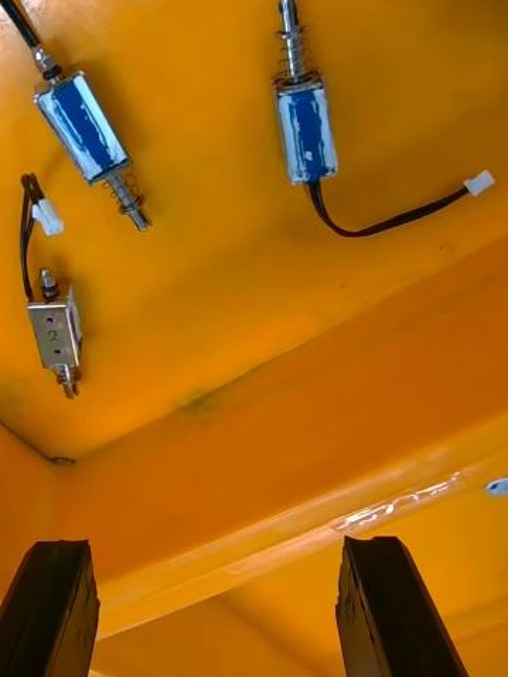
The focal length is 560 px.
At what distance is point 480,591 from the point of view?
1.230 ft

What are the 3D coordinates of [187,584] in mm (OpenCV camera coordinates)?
(-25, 90, 209)

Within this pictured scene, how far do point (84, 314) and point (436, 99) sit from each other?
0.470 feet

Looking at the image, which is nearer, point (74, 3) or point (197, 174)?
point (74, 3)

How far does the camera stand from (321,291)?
0.214m

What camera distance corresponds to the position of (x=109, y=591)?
0.682ft

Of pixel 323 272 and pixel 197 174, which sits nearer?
pixel 197 174

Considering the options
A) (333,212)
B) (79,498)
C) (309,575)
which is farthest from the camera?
(309,575)

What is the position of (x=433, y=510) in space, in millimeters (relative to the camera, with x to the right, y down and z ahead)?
(96, 92, 311)

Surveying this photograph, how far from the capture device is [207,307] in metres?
0.213

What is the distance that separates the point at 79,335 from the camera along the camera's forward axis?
8.31 inches

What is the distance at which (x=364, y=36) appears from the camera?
157mm

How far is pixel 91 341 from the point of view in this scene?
0.711 ft

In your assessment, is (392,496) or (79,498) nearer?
(392,496)

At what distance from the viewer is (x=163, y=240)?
193 mm

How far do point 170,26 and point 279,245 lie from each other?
81mm

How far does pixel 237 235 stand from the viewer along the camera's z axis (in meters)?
0.194

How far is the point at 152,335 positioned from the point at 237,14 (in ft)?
0.390

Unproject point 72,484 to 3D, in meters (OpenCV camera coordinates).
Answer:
(-0.082, 0.066, 0.253)

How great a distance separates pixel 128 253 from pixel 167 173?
3.4 centimetres

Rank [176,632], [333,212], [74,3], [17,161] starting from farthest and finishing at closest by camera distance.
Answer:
[176,632] → [333,212] → [17,161] → [74,3]

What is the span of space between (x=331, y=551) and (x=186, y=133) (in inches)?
9.88

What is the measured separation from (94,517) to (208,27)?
0.623 ft
